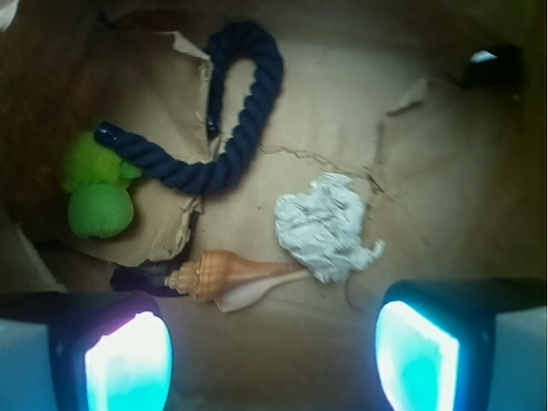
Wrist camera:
**Question:** Distance of the spot at pixel (265, 60) from the lens? (Unit: centimeters) Answer in JSON.
**Answer:** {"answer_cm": 17.1}

**Question:** Depth reading at the spot at pixel (66, 56)? (Unit: centimeters) Answer in JSON.
**Answer:** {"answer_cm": 15.8}

**Question:** The spot at pixel (394, 104) is how far from the camera? (Unit: centimeters) Answer in JSON.
**Answer:** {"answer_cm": 17.6}

**Question:** How far away from the viewer does the spot at pixel (380, 250) sit? (Unit: centimeters) Answer in JSON.
**Answer:** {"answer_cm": 15.5}

**Question:** Which is farther out, the spot at pixel (520, 195) or the spot at pixel (347, 366)? Answer in JSON.
**Answer:** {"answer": "spot at pixel (347, 366)"}

**Question:** I'd like to know the distance between the spot at pixel (18, 187) and the spot at pixel (265, 60). (Unit: centimeters) Answer in JSON.
**Answer:** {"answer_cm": 16.6}

